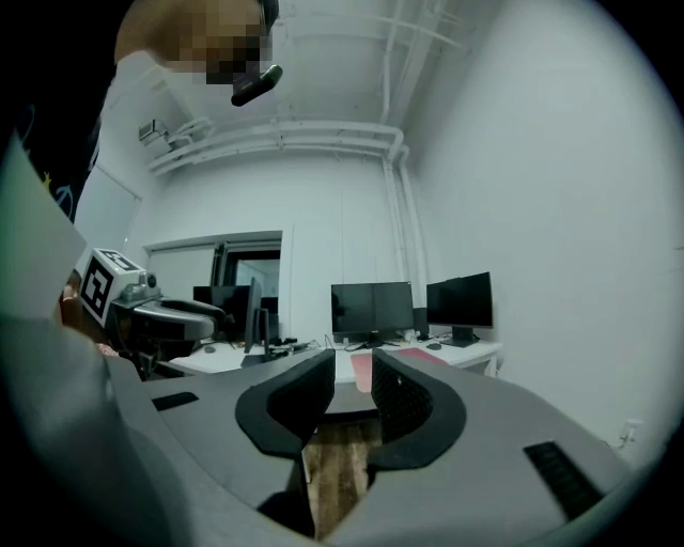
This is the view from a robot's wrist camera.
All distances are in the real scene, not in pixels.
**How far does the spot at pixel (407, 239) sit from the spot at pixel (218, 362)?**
Best guess: 177 cm.

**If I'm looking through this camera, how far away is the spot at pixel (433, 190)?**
About 150 cm from the camera.

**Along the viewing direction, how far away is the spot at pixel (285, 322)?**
The camera is 127 cm from the spot at pixel (285, 322).

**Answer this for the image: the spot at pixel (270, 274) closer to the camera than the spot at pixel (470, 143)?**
Nope

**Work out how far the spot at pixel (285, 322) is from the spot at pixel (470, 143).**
Around 212 cm, point to point.

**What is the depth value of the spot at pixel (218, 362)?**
That's 66 cm.

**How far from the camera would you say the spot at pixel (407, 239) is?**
Approximately 155 cm.

